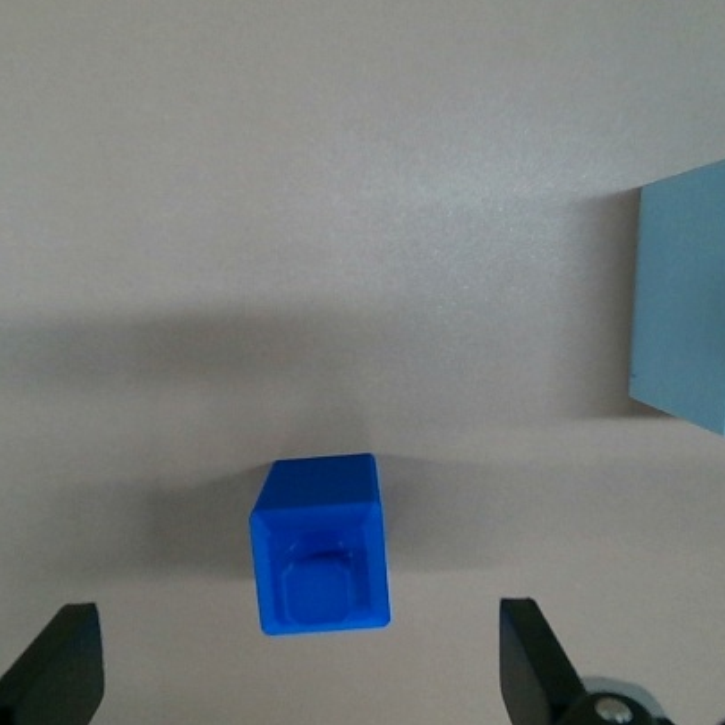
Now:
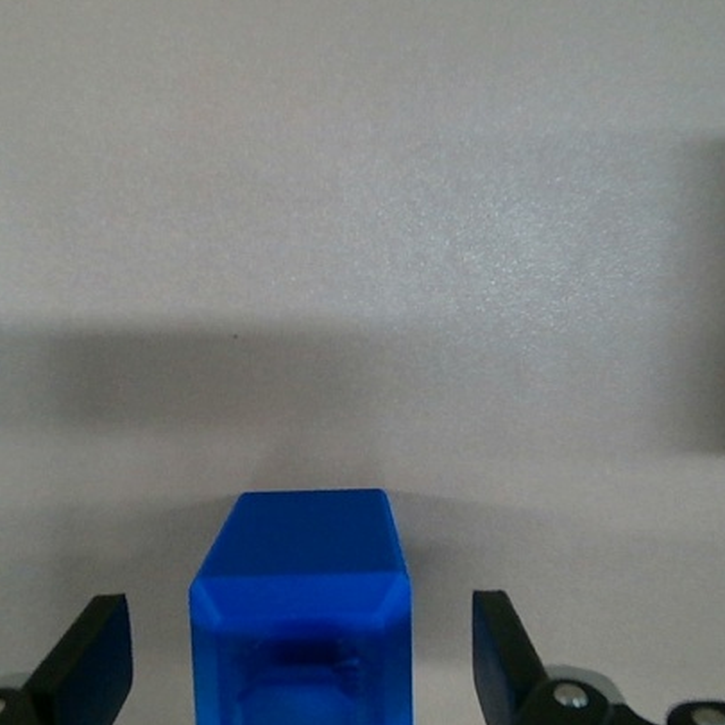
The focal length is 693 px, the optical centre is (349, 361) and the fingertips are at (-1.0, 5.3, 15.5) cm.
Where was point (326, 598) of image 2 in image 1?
[332, 518]
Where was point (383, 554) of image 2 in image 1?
[368, 492]
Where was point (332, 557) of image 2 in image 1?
[335, 495]
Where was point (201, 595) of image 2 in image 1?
[257, 521]
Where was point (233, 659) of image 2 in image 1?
[278, 556]
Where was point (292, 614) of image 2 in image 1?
[312, 528]
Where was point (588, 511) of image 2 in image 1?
[512, 462]
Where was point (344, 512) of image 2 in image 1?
[345, 469]
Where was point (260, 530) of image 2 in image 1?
[291, 482]
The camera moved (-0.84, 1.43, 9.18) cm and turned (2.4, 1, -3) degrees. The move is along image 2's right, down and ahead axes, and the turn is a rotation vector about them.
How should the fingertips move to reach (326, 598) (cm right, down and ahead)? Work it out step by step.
Same point in image 1: (332, 518)
Lens distortion: small
Corrected for the turn = (332, 518) rotated by (-2.4, -1, 3) degrees = (311, 547)
Shift in y = 547 − 598 = -51 px
Pixels from centre = 547 − 361 = 186 px
Depth = (focal length × move down − pixels from centre × move ahead) ÷ shift = (693 × 1.43 − 186 × 9.18) ÷ (-51) = (990.99 − 1707.48) ÷ (-51) = -716.49 ÷ (-51) = 14.0 cm
Right of the camera = (x − centre x) × depth ÷ focal length = (326 − 349) × 14.0 ÷ 693 = -0.5 cm
Down from the camera = (y − centre y) × depth ÷ focal length = (598 − 361) × 14.0 ÷ 693 = 4.8 cm
From the fingertips = (right, down, depth) − fingertips = (-0.5, 4.8, 14.0) − (-1.0, 5.3, 15.5) = (0.5, -0.5, -1.5) cm
Would closing now pinch that exact spot? yes
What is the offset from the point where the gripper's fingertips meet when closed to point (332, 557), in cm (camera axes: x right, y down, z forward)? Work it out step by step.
Same point in image 1: (335, 495)
Lens distortion: small
Corrected for the turn = (335, 495) rotated by (-2.4, -1, 3) degrees = (315, 524)
Shift in y = 524 − 557 = -33 px
Pixels from centre = 524 − 361 = 163 px
Depth = (focal length × move down − pixels from centre × move ahead) ÷ shift = (693 × 1.43 − 163 × 9.18) ÷ (-33) = (990.99 − 1496.34) ÷ (-33) = -505.35 ÷ (-33) = 15.3 cm
Right of the camera = (x − centre x) × depth ÷ focal length = (332 − 349) × 15.3 ÷ 693 = -0.4 cm
Down from the camera = (y − centre y) × depth ÷ focal length = (557 − 361) × 15.3 ÷ 693 = 4.3 cm
From the fingertips = (right, down, depth) − fingertips = (-0.4, 4.3, 15.3) − (-1.0, 5.3, 15.5) = (0.6, -1.0, -0.2) cm
Would closing now pinch that exact spot? yes
